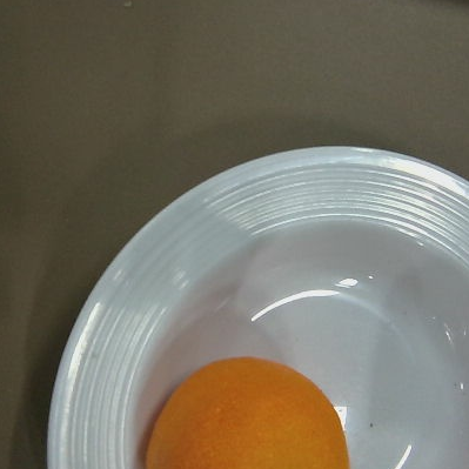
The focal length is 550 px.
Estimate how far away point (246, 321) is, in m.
0.220
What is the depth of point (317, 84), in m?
0.235
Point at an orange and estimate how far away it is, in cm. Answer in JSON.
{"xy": [246, 416], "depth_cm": 17.6}
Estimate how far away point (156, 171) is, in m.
0.225
